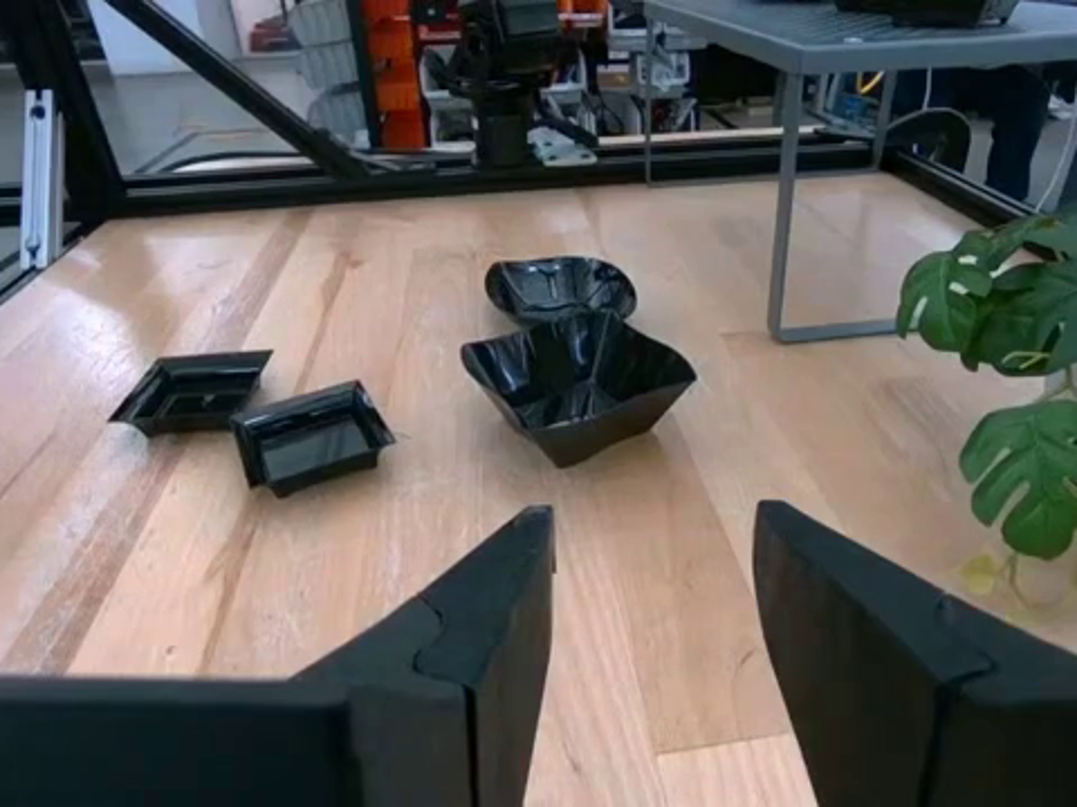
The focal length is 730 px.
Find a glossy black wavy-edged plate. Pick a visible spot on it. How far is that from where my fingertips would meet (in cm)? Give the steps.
Where the fingertips would meet: pixel (642, 530), depth ≈ 10.9 cm
Glossy black wavy-edged plate: pixel (546, 290), depth ≈ 44.9 cm
Ahead = object depth - fingertip depth = 44.9 - 10.9 = 34.0 cm
Right of the fingertips ≈ -2.6 cm
Down from the fingertips ≈ -9.0 cm
Total distance = √(ahead² + right² + down²) = √(34.0² + (-2.6)² + (-9.0)²) = 35.3 cm
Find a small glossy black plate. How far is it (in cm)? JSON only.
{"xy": [582, 379], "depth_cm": 37.1}
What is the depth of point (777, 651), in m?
0.09
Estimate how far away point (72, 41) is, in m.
0.59
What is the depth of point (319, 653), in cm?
24.6
